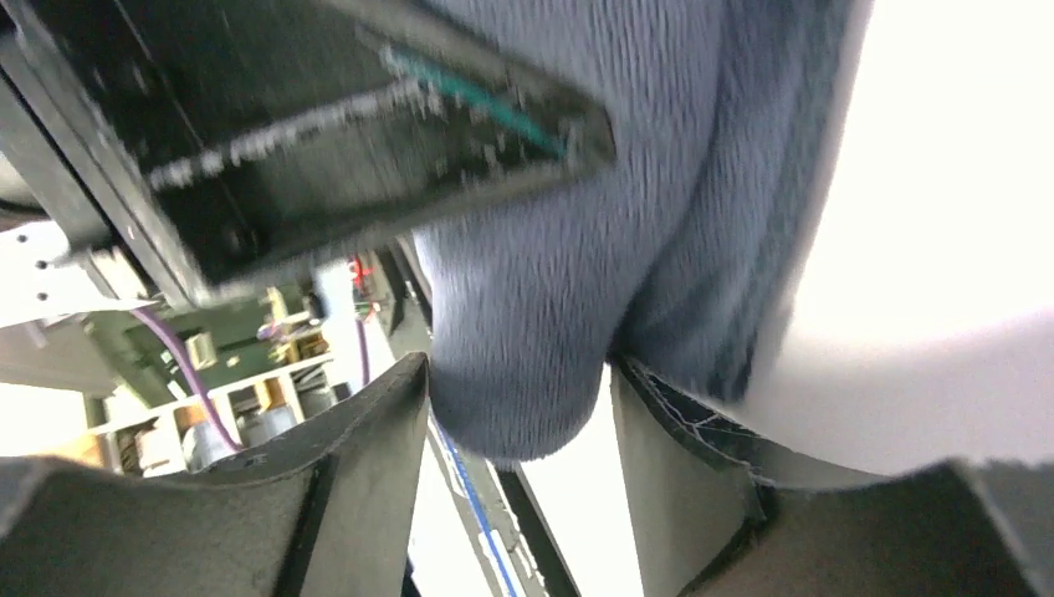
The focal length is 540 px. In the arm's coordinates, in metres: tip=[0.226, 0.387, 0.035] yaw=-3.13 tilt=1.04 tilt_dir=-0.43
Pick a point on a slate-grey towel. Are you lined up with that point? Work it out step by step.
Slate-grey towel: at (598, 224)
Spot straight below the gripper: (599, 330)
Gap right in the picture ~ 0.030 m
Gap up in the picture ~ 0.050 m
Picture right, in the arm's axes = (cos(yaw), sin(yaw)) = (cos(-3.13), sin(-3.13)) = (-1.000, -0.012)
Picture up, in the arm's axes = (-sin(yaw), cos(yaw)) = (0.012, -1.000)
Move = gap right * picture right + gap up * picture up = 0.030 * (-1.000, -0.012) + 0.050 * (0.012, -1.000) = (-0.029, -0.050) m
New position = tip + move = (0.226, 0.387) + (-0.029, -0.050) = (0.197, 0.337) m
Length of the move = sqrt((-0.029)**2 + (-0.050)**2) = 0.058 m
Lined up (within 0.02 m)? 0.058 >= 0.02, so no
